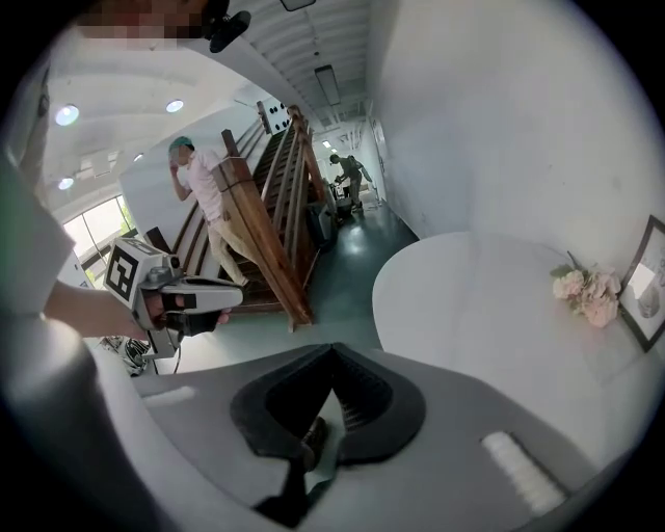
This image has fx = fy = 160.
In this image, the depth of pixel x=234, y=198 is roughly seventy-nine centimetres.
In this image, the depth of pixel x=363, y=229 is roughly two hundred eighty-seven centimetres.
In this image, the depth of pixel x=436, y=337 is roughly twenty-two centimetres.
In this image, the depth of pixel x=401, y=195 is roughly two hundred twenty-one centimetres.
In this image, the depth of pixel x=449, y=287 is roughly twenty-nine centimetres.
